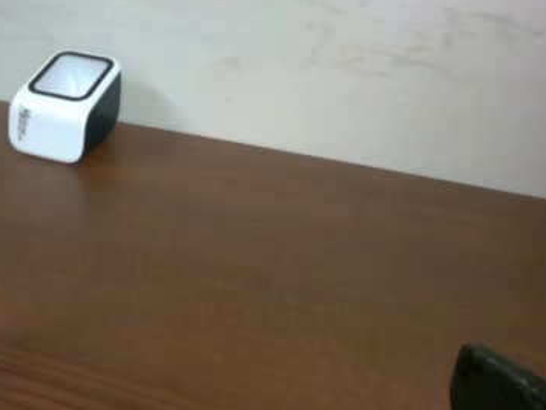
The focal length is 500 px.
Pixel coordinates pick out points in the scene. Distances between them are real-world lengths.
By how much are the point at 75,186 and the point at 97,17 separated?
0.757 feet

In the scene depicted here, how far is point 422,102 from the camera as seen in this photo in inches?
23.51

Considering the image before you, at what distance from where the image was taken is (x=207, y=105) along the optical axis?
0.618m

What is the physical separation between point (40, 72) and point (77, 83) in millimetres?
50

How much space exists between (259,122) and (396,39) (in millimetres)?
182

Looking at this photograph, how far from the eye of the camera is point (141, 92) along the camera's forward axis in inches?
24.25

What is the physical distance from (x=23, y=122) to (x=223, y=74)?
238 millimetres

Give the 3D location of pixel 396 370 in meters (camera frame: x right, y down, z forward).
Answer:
(0.081, 0.110, 0.350)

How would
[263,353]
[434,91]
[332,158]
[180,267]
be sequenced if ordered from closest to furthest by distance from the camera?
[263,353], [180,267], [434,91], [332,158]

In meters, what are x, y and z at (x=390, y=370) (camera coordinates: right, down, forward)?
(0.077, 0.110, 0.348)

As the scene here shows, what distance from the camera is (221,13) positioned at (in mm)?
562

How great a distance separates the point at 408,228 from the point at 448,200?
0.321 feet

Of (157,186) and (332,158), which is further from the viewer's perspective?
(332,158)

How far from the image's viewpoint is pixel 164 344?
326 mm

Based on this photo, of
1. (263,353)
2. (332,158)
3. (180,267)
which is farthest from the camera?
(332,158)

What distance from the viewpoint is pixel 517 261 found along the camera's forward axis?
19.92 inches

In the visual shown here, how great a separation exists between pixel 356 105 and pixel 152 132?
9.98 inches

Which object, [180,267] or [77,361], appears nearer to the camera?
[77,361]

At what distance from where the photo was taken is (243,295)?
15.16 inches

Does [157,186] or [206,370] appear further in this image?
[157,186]

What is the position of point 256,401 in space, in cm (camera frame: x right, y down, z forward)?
(-1.1, 11.7, 30.4)

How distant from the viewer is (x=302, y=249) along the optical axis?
45.6 cm

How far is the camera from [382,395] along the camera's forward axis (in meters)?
0.329
